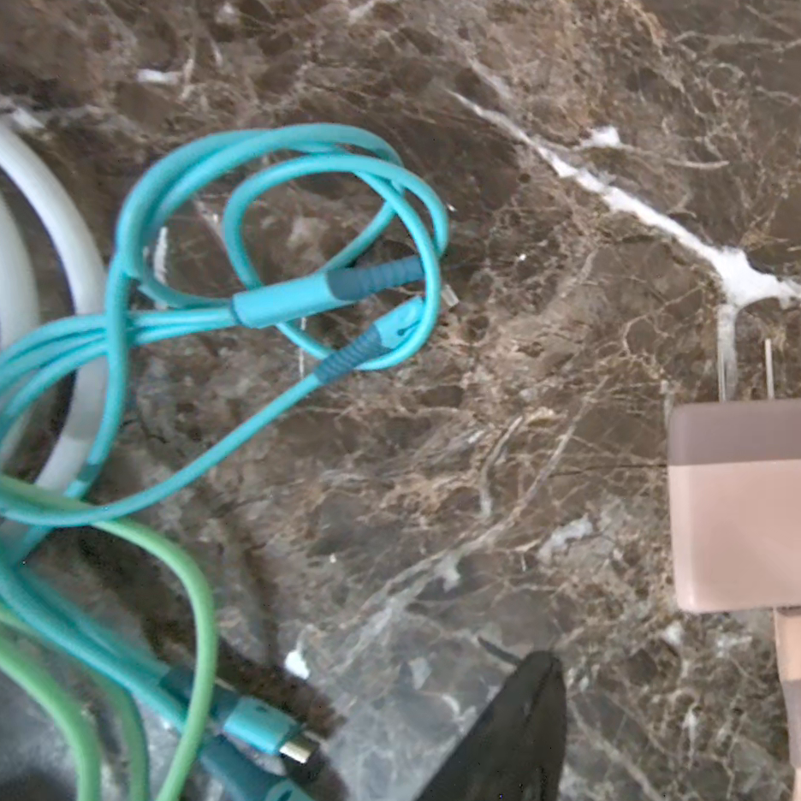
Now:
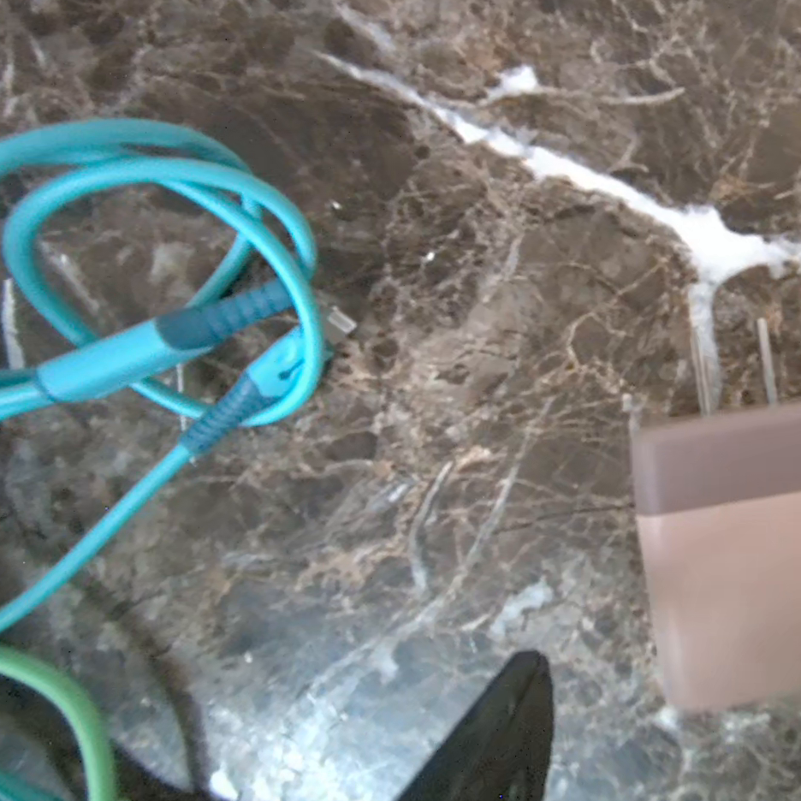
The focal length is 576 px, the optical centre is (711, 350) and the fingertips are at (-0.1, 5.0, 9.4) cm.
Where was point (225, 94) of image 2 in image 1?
[370, 110]
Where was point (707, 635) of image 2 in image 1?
[710, 562]
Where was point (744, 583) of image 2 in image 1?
[742, 526]
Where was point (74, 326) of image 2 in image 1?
[247, 271]
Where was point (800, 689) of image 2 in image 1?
[772, 608]
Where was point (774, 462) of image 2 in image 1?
[770, 439]
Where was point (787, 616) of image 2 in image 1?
[770, 556]
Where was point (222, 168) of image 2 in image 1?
[398, 169]
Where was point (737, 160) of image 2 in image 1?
[762, 219]
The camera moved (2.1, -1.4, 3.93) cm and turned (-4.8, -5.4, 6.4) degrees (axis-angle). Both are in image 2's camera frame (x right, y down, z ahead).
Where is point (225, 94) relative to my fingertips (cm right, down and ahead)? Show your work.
Match in image 1: (370, 110)
Lens distortion: small
With the camera's turn undone = (370, 110) rotated by (4.8, 5.4, -6.4) degrees = (403, 102)
Parallax in x = 403 - 225 = 178 px
Pixels from centre = 403 - 711 = -308 px
Depth = (focal length · move right - pixels from centre · move ahead) / parallax = (576 · 2.1 - (-308) · 3.93) / 178 = (1209.6 - (-1210.44)) / 178 = 2420.04 / 178 = 13.6 cm
Right of the camera ≈ -11.5 cm
Down from the camera ≈ -5.7 cm
Offset = (right, down, depth) - fingertips = (-11.5, -5.7, 13.6) - (-0.1, 5.0, 9.4) = (-11.4, -10.7, 4.2) cm
Between the fingers? no
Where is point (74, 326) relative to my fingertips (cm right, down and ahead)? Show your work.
Match in image 1: (247, 271)
Lens distortion: small
With the camera's turn undone = (247, 271) rotated by (4.8, 5.4, -6.4) degrees = (318, 275)
Parallax in x = 318 - 74 = 244 px
Pixels from centre = 318 - 711 = -393 px
Depth = (focal length · move right - pixels from centre · move ahead) / parallax = (576 · 2.1 - (-393) · 3.93) / 244 = (1209.6 - (-1544.49)) / 244 = 2754.09 / 244 = 11.3 cm
Right of the camera = (x - centre x) · depth / focal length = (74 - 711) · 11.3 / 576 = -12.5 cm
Down from the camera = (y - centre y) · depth / focal length = (326 - 350) · 11.3 / 576 = -0.5 cm
Offset = (right, down, depth) - fingertips = (-12.5, -0.5, 11.3) - (-0.1, 5.0, 9.4) = (-12.4, -5.5, 1.9) cm
Between the fingers? no
